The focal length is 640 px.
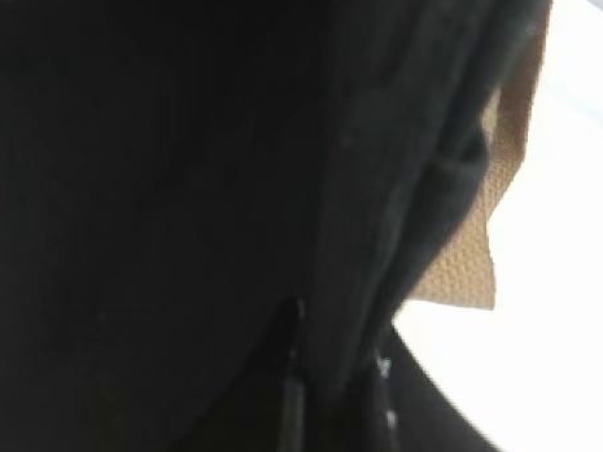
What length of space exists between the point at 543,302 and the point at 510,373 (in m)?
0.052

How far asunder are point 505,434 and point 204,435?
21.5 centimetres

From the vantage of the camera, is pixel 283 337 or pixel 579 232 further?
pixel 579 232

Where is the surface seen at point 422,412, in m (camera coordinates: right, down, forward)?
(0.015, 0.023, 0.083)

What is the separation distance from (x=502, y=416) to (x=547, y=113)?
9.09 inches

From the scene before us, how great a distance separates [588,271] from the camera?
34.3 centimetres

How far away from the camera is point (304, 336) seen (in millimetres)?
103

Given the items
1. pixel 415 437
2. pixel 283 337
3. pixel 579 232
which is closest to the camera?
pixel 415 437

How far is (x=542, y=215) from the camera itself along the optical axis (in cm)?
35.5

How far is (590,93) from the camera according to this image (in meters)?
0.459

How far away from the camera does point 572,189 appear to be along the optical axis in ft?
1.250

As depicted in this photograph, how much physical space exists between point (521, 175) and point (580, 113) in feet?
0.352

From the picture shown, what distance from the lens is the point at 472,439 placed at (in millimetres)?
77

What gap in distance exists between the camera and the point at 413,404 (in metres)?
0.084

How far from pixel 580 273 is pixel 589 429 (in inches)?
3.44

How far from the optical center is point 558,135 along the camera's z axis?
16.12 inches

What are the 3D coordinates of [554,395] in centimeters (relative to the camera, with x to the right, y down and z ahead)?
(11.1, 7.4, 28.5)

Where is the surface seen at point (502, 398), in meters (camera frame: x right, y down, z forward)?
(0.084, 0.072, 0.272)

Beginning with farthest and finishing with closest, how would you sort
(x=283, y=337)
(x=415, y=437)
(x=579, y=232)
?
(x=579, y=232)
(x=283, y=337)
(x=415, y=437)

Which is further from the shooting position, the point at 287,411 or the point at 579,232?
the point at 579,232

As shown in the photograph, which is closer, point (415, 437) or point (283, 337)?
point (415, 437)

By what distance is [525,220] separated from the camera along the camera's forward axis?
34.6cm
